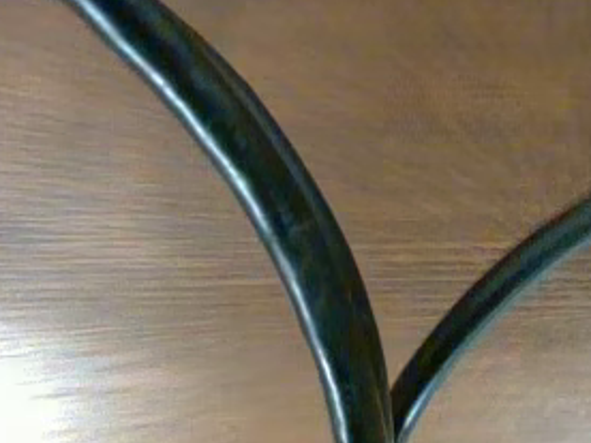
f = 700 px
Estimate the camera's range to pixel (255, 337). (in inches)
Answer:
Maybe 6.6 in.
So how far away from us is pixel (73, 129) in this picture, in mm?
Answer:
Approximately 152 mm.
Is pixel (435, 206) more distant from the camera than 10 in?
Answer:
no
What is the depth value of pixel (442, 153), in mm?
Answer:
The depth is 144 mm.
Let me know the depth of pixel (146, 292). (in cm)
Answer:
Its depth is about 16.6 cm.
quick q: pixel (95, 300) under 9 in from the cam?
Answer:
yes
